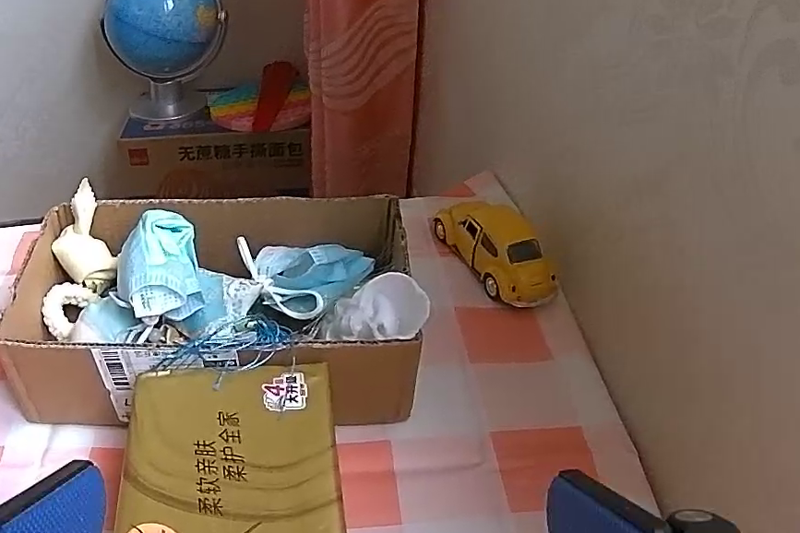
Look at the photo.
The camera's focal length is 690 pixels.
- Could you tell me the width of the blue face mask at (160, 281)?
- 4.4cm or so.
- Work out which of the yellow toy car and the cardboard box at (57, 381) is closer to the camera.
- The cardboard box, by the look of it.
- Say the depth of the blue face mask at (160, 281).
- The depth is 34.9cm.
